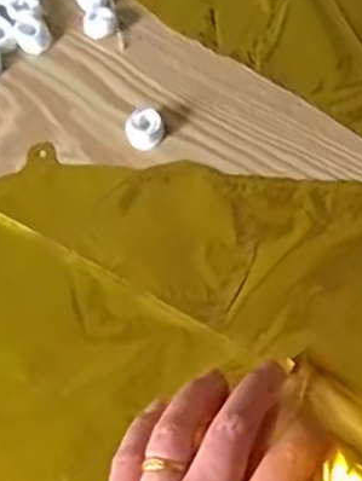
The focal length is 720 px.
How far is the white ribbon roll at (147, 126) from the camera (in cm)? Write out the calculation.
Edges: (145, 107), (145, 151)
True size ≈ 2.5 cm
Size in pixels = 151 - 107 = 44 px
Depth = focal length × true size / size in pixels = 720 × 2.5 / 44 = 40.9 cm
